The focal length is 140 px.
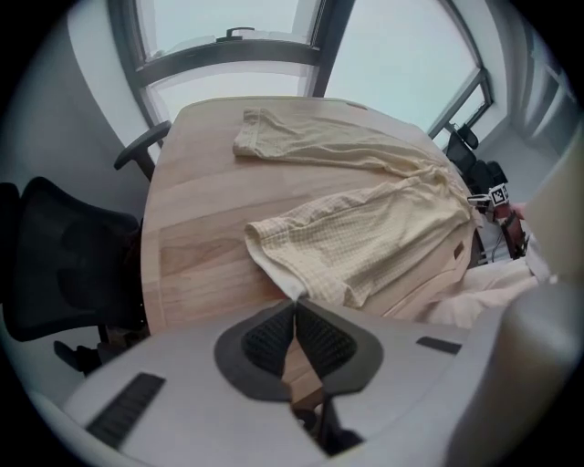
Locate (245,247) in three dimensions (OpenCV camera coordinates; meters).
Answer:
(-0.061, 0.020, 0.170)

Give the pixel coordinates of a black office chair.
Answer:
(65, 265)

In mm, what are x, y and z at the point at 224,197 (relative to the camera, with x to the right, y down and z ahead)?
(-103, -52, 191)

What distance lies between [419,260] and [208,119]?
0.586 meters

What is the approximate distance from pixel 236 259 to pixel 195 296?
0.232ft

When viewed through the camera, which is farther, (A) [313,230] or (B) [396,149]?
(B) [396,149]

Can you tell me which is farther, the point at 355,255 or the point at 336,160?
the point at 336,160

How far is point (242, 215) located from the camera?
185 millimetres

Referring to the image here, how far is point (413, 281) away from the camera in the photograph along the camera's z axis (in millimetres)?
189

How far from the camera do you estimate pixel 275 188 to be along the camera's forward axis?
210mm

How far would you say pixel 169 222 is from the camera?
6.42 inches

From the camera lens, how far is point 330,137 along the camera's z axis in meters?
0.295

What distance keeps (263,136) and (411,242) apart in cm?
36.3

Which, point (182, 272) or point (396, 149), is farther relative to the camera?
point (396, 149)

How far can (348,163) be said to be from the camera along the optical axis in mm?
263

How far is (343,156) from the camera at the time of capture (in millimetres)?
271

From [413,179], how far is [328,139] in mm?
251

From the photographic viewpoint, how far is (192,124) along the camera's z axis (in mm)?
255
